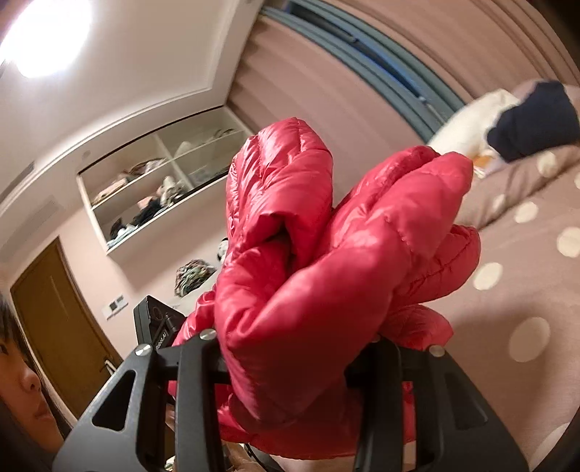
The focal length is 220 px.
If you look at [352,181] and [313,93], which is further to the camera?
[352,181]

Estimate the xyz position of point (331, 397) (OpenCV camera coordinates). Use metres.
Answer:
(0.016, 0.060, 0.069)

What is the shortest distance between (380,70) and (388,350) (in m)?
1.419

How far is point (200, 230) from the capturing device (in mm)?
1688

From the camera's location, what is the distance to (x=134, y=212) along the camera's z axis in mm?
1521

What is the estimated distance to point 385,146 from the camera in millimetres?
1257

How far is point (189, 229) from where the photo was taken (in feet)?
5.449

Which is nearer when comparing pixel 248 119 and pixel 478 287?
pixel 478 287

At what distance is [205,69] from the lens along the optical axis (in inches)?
54.19

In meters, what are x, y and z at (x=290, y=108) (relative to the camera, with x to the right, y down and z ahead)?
(0.000, -1.023, 1.524)

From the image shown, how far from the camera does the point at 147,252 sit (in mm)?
1483

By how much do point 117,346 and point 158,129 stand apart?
1.883 m

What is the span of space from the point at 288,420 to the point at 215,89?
7.449 ft

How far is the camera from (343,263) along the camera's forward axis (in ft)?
0.205

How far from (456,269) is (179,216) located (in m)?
1.803

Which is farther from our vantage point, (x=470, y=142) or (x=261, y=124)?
(x=261, y=124)

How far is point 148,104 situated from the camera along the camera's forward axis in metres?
1.285

